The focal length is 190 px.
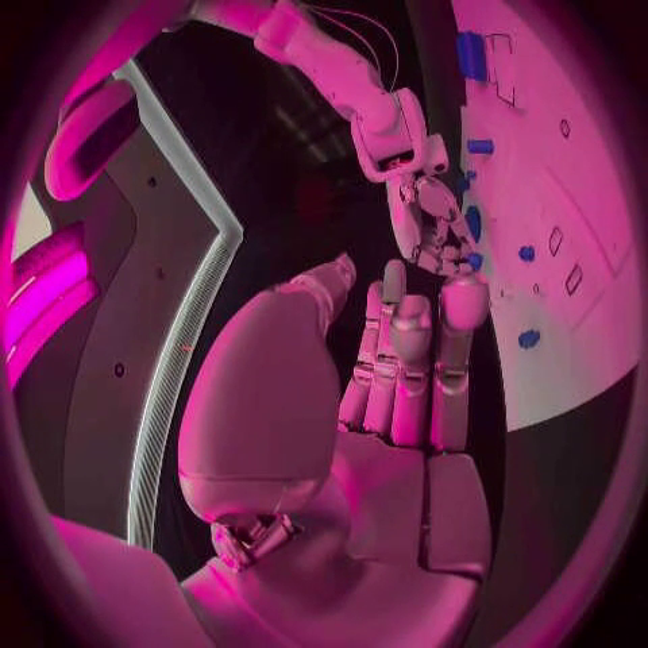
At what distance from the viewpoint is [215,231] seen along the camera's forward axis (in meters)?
1.380

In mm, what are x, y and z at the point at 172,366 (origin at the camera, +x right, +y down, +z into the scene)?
(-1197, 266, 1080)

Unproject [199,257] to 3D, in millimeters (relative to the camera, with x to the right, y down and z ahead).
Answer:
(-1083, -445, 1272)

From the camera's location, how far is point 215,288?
139.7cm

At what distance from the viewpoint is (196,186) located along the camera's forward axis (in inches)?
45.62

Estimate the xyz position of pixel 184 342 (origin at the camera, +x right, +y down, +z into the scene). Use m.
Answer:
(-1.140, 0.120, 1.178)

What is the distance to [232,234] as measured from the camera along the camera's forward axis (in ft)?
5.007

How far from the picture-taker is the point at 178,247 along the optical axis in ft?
3.642

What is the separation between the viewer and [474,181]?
9.46 inches

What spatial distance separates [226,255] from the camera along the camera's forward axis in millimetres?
1469

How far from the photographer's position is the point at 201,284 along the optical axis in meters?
1.295

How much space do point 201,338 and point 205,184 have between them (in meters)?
1.094

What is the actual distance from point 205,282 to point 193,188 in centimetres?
68.0

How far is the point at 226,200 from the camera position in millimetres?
1436
